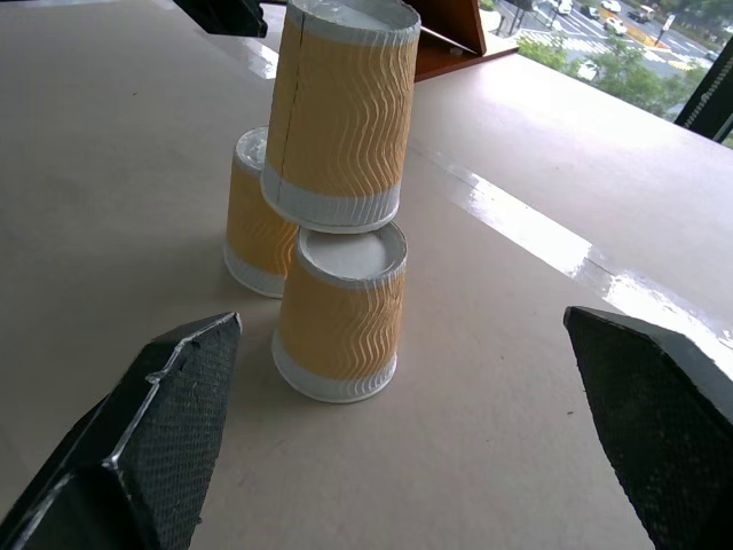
Prompt: Quick one: depth of the spot at pixel (554,282)? Tell me briefly.
Response: Somewhere near 32.8 centimeters.

Prompt: distance from camera to the spot at pixel (227,362)? Tell me briefly.
Response: Roughly 9.3 centimeters from the viewpoint.

Prompt: How far from the camera would you say the spot at pixel (118,172) is? Answer in a sentence.
Response: Its depth is about 35.3 centimeters.

Prompt: Please report the distance between the lens and the spot at pixel (458,317). Answer in a sentence.
Response: The depth is 29.0 centimeters.

Prompt: How far is the pyramid at (340,109) located from the spot at pixel (458,317)? Tell me briefly.
Response: ~16.4 centimeters

Prompt: farther from camera: the pyramid at (340,109) or the spot at pixel (482,466)? Answer in a sentence.
Response: The spot at pixel (482,466) is further away.

Prompt: Estimate the camera's range to the spot at pixel (196,101). Answer in a sentence.
Response: The camera is 45.1 centimeters from the spot at pixel (196,101).

